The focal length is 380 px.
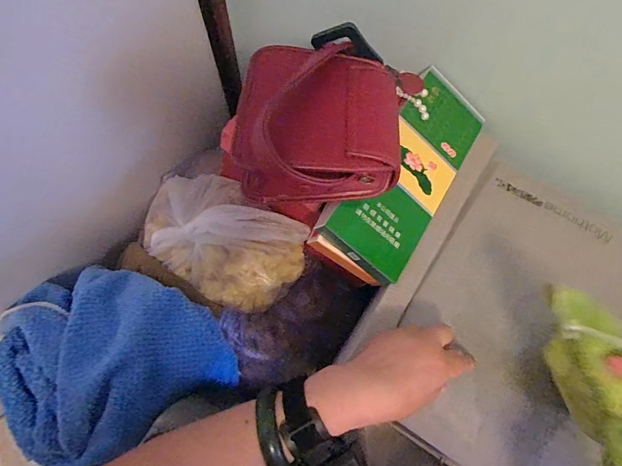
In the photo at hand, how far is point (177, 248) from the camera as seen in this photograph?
0.570 metres

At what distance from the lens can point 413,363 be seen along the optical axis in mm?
356

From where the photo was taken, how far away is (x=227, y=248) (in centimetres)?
54.8

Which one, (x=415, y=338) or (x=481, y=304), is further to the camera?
(x=481, y=304)

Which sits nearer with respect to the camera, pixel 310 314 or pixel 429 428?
pixel 429 428

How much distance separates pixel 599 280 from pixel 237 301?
0.480m

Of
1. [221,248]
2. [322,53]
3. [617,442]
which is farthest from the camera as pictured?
[221,248]

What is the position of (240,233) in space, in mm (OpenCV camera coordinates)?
(-101, 1, 543)

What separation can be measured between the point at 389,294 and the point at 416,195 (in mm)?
129

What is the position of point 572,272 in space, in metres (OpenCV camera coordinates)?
(0.333, 0.050, 0.485)

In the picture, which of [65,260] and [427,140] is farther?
[65,260]

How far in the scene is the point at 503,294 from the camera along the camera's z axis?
45.9 cm

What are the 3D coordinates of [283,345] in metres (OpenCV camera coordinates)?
(-0.046, 0.188, 0.632)

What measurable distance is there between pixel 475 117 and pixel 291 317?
41.5cm

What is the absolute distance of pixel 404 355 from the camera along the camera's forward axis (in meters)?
0.365

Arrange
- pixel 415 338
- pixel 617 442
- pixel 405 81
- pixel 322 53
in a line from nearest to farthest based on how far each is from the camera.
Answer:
1. pixel 617 442
2. pixel 415 338
3. pixel 322 53
4. pixel 405 81

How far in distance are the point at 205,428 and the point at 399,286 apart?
0.248m

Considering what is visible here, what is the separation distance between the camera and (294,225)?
558 millimetres

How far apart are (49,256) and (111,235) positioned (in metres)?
0.105

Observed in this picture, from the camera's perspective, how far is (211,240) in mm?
547

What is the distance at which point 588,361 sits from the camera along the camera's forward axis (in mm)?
310

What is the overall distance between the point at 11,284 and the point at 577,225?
0.799 meters

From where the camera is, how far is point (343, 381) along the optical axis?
350mm
